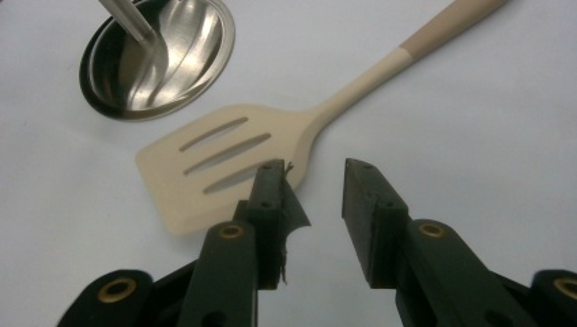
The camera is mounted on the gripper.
Okay, pixel 392,244 versus pixel 136,229: which one's closer to the camera?
Should be pixel 392,244.
Compute the depth of the turner at 232,160 in camera coordinates. Give it in inches.
Its depth is about 7.2 inches.
Next: pixel 408,135 or pixel 112,151, which is closer to the camera?
Pretty sure it's pixel 408,135.
What distance separates pixel 408,185 from the camera? Give it in inches.
It's about 7.4 inches away.
the depth at pixel 18,269? Give it in inches.
Pixel 18,269 sits about 8.4 inches away.
what depth is pixel 97,229 at
Give it in inches.
The camera is 8.4 inches from pixel 97,229.
